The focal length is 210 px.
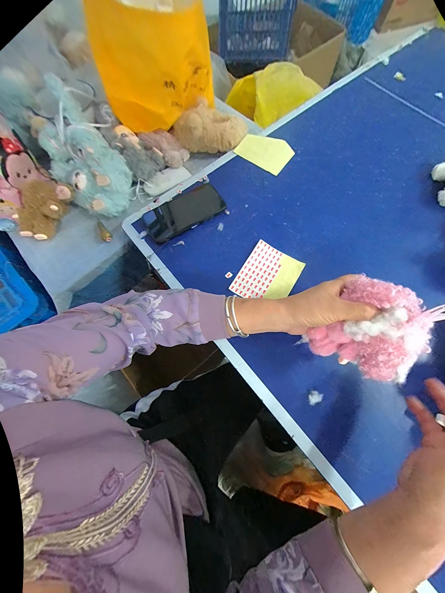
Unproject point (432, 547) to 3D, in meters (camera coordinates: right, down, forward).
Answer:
(0.186, 0.222, 0.182)

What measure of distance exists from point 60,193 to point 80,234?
0.274 ft

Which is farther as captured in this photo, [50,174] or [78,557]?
[50,174]

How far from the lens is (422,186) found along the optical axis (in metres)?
0.447

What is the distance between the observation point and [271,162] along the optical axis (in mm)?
476

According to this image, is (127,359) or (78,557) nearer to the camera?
(78,557)

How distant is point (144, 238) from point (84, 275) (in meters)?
0.150

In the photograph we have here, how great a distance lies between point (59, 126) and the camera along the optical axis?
1.401 ft

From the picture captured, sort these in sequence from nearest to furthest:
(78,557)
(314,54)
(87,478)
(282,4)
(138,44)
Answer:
(78,557) < (87,478) < (138,44) < (282,4) < (314,54)

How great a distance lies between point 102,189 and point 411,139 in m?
0.703

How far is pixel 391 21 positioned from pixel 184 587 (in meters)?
2.846

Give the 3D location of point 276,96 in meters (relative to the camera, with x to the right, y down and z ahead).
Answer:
(0.184, -0.681, 0.703)

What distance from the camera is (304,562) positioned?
231 millimetres

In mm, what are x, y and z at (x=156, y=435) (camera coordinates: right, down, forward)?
(-130, 275, 406)

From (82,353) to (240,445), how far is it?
68.9 centimetres

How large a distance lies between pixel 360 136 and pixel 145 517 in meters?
0.802

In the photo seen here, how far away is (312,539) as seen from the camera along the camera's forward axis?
24.3 centimetres

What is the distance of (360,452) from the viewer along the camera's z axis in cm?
29.7

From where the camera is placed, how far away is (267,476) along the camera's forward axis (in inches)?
26.11

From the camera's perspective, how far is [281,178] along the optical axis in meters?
0.468

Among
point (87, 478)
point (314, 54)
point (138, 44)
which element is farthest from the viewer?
point (314, 54)

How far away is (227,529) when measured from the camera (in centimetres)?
59.9
